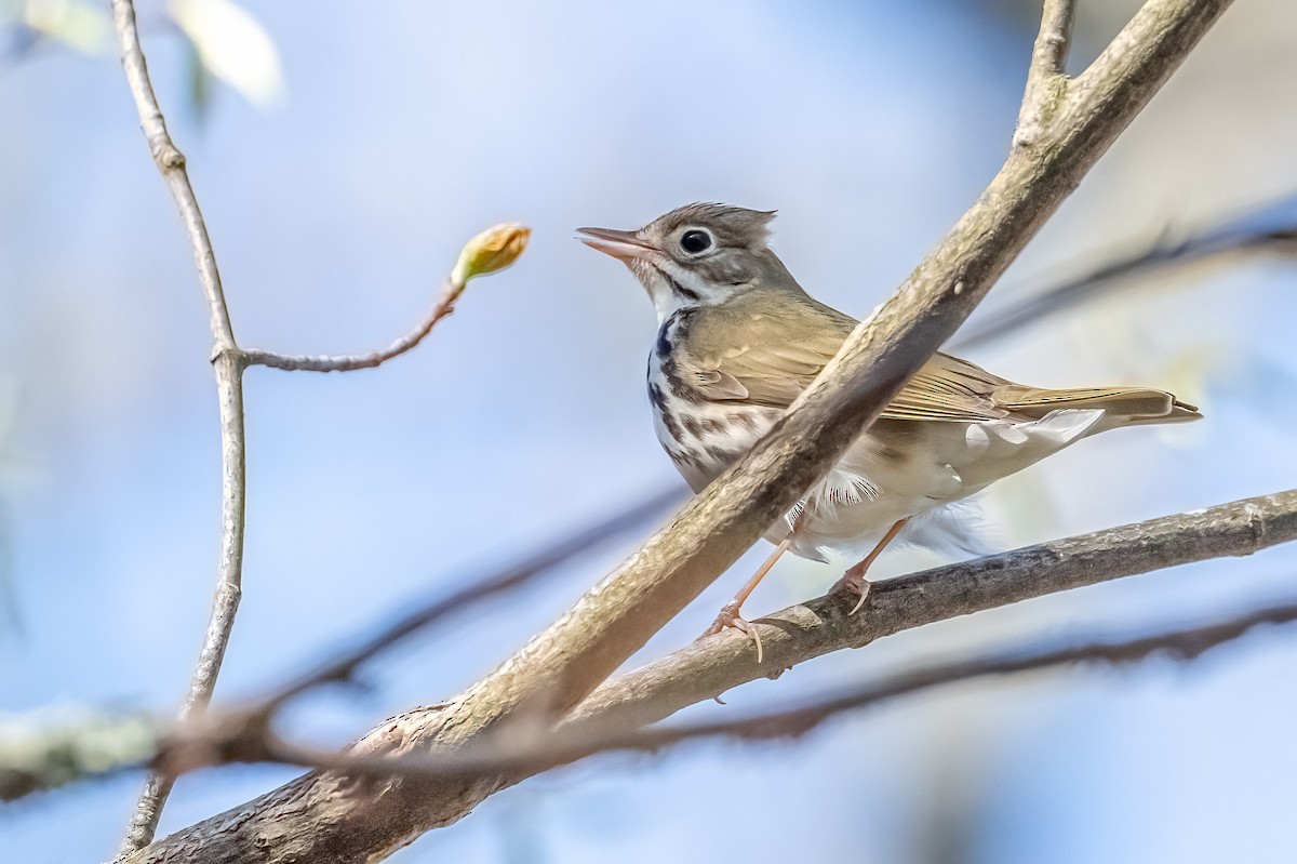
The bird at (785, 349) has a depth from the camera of 41.9 cm.
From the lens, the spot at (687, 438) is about 41.0 cm away.
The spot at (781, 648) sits 32.3 cm from the camera.
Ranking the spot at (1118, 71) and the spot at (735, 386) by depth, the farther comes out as the spot at (735, 386).
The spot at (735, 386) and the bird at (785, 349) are 1.7 cm apart.
